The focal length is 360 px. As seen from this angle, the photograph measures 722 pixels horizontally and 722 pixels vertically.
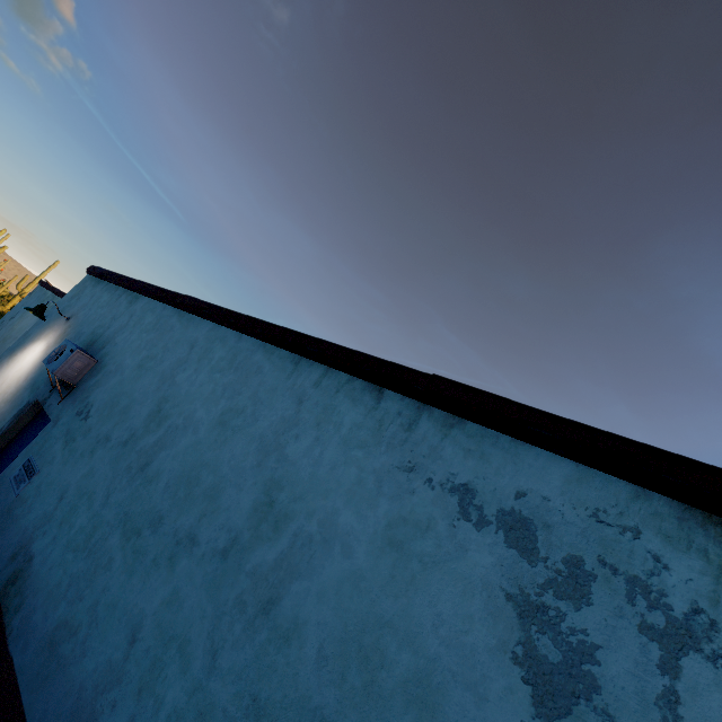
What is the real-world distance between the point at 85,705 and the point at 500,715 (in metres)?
3.31

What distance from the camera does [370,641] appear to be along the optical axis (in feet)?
7.97

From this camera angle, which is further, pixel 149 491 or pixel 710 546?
pixel 149 491

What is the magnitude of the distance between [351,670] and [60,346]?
23.1ft

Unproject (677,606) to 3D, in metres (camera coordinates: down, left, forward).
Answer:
(1.33, -1.71, 1.96)

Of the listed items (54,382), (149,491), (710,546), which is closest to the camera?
(710,546)

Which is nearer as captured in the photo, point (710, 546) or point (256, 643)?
point (710, 546)

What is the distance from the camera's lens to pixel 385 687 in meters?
2.26

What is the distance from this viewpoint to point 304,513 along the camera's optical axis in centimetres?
315

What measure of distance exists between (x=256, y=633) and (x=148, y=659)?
106 centimetres

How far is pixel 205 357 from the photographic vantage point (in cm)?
514

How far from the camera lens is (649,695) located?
71.7 inches

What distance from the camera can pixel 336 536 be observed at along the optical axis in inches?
115

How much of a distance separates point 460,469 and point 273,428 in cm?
201

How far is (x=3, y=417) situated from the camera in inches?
264

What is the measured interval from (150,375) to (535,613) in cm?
552

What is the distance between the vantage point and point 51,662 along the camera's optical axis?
3332mm

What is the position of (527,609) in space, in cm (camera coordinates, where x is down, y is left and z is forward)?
(151, -101, 220)

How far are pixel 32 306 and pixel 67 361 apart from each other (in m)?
13.6

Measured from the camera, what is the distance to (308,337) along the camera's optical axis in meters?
4.34

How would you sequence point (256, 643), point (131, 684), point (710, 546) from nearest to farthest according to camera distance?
point (710, 546), point (256, 643), point (131, 684)

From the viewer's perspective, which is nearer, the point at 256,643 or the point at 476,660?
the point at 476,660

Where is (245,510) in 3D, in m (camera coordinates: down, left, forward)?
(1.41, 1.09, 3.42)
